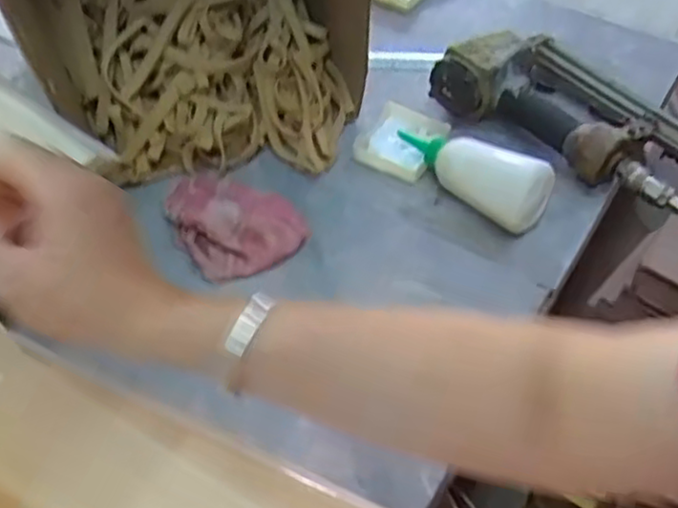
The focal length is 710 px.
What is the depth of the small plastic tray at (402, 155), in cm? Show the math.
Edges: (355, 140), (426, 168)
Real size ≈ 7.4 cm
Size in the image = √((426 - 355)² + (168 - 140)²) = 76 px
Distance = focal length · real size / size in the image = 710 · 7.4 / 76 = 69.1 cm
